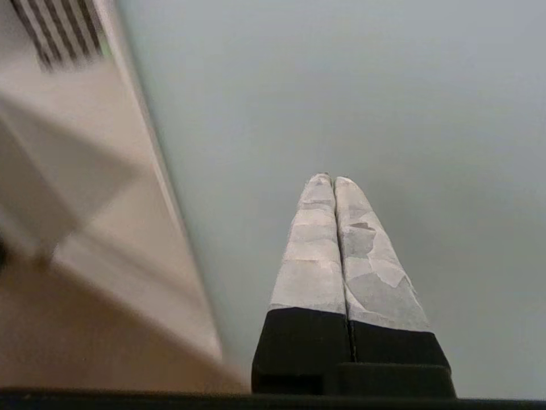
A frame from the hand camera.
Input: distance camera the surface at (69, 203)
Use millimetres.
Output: 926 millimetres from the camera.
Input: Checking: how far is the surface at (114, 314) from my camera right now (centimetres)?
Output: Roughly 96.6 centimetres.
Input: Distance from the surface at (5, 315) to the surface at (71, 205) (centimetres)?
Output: Close to 32.4 centimetres.
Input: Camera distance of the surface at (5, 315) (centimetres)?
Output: It's about 95.0 centimetres away.
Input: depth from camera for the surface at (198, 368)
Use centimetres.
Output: 89.9 centimetres from the camera.
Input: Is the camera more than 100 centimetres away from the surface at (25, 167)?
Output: No.
